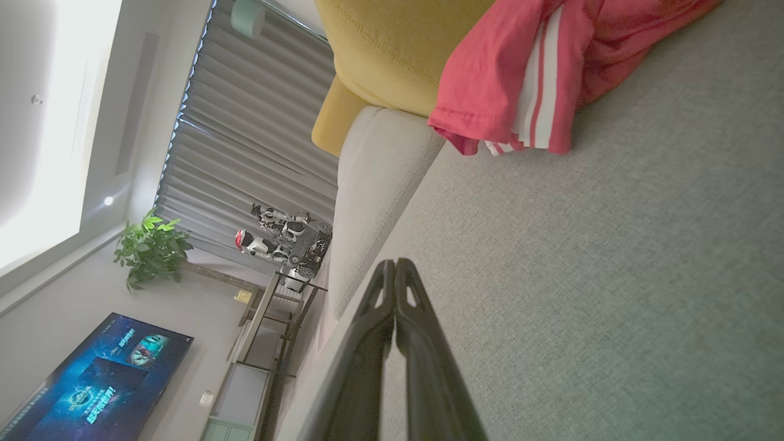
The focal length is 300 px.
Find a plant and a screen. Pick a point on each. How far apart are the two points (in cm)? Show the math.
Plant: at (150, 248), depth ≈ 307.4 cm
Screen: at (92, 380), depth ≈ 212.1 cm
Difference in the image plane ≈ 100.8 cm
Depth difference = 307.4 - 212.1 = 95.3 cm
Distance = √(difference in the image plane² + depth difference²) = √(100.8² + 95.3²) = 138.7 cm
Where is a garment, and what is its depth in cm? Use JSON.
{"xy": [527, 68], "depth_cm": 19.2}
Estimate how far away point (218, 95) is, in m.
3.347
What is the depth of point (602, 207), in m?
0.163
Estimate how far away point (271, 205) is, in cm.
392.1
